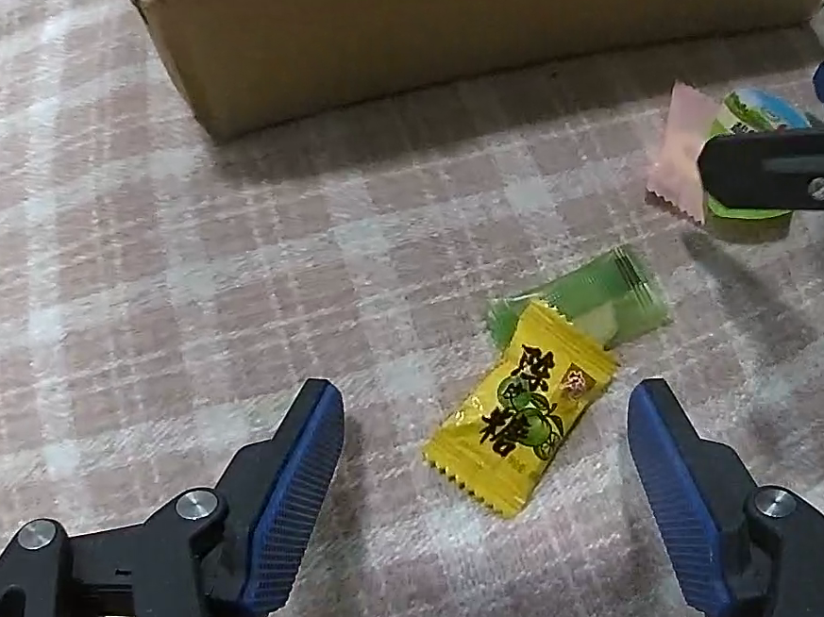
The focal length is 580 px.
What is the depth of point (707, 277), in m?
0.163
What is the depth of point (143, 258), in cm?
14.1
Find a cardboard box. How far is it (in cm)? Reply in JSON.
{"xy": [285, 40], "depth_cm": 12.7}
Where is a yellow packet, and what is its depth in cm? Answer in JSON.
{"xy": [510, 427], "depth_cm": 13.2}
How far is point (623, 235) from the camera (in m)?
0.165
